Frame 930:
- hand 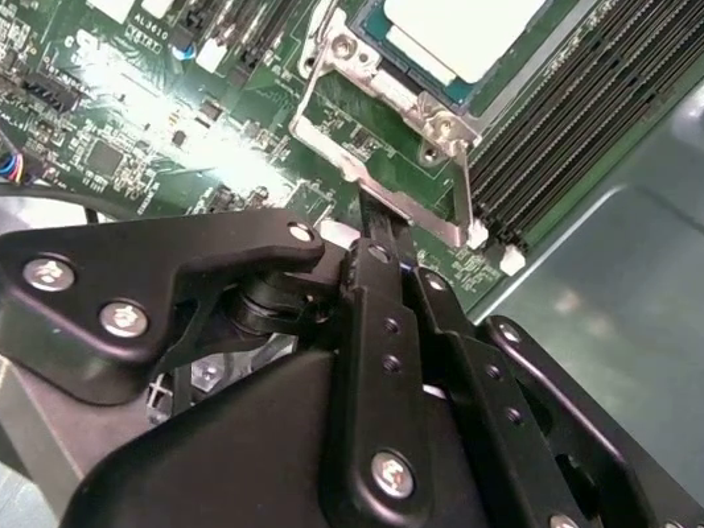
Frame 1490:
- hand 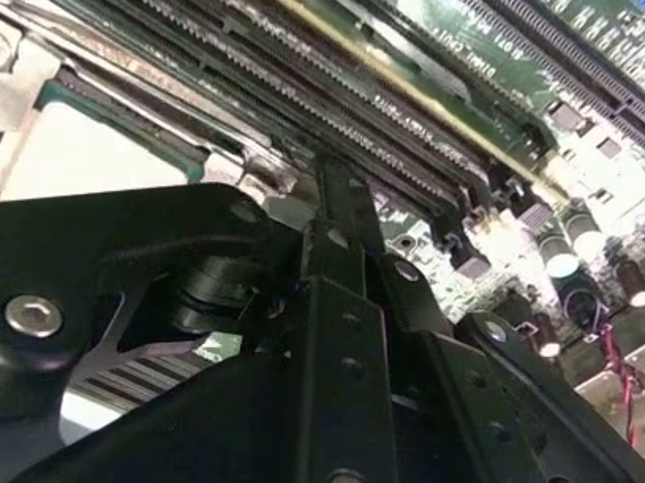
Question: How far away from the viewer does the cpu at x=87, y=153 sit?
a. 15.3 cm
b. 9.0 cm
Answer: a.

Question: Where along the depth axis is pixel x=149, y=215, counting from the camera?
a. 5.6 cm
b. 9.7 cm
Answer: b.

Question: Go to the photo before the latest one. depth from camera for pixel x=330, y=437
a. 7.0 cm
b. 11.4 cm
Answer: a.

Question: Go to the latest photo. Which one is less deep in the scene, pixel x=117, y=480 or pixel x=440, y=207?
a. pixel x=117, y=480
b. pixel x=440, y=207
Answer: a.

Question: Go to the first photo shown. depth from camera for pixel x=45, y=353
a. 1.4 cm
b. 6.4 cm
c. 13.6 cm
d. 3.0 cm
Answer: b.

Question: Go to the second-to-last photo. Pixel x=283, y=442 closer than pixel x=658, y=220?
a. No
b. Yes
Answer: b.

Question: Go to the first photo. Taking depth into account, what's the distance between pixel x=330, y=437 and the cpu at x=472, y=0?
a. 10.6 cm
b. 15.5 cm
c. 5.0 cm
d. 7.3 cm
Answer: b.

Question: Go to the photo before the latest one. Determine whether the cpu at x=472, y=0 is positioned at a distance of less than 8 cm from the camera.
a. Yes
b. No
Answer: b.

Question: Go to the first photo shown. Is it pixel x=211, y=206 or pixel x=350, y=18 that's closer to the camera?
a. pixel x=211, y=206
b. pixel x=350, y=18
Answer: b.

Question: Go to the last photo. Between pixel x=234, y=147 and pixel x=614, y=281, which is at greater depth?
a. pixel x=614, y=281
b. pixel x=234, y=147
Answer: a.

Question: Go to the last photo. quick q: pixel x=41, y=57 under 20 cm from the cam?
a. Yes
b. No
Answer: a.

